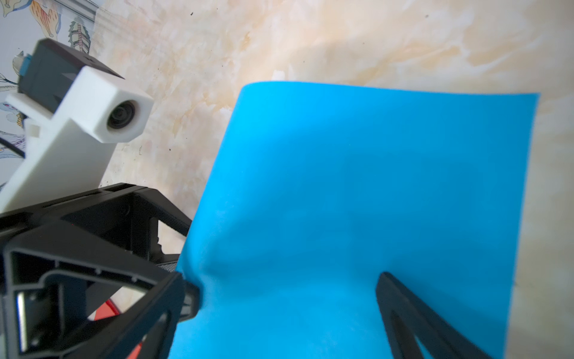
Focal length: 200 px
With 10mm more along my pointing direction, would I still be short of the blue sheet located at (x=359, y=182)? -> Yes
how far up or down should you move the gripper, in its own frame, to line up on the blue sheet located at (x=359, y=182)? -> Up 39mm
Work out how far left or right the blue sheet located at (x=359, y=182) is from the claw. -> Right 39mm
